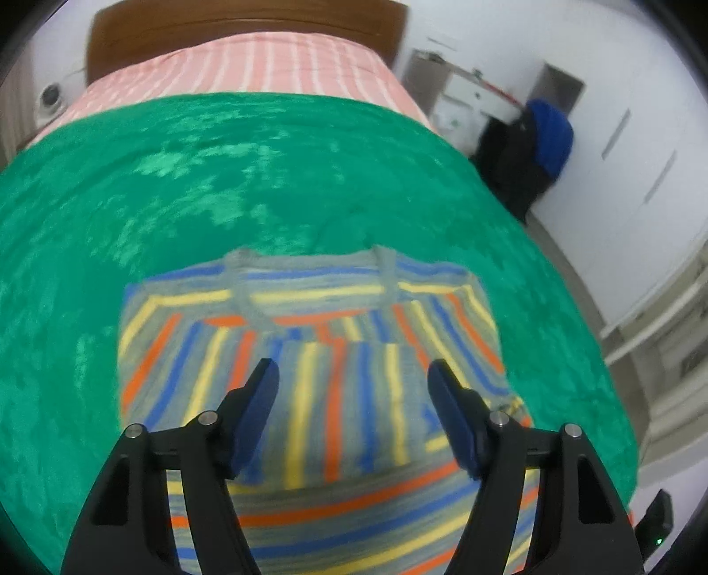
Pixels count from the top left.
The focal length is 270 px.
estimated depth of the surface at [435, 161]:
55 cm
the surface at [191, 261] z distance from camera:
25 cm
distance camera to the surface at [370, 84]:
95 cm
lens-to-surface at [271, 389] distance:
10 cm
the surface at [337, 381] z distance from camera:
22 cm
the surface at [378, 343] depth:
25 cm
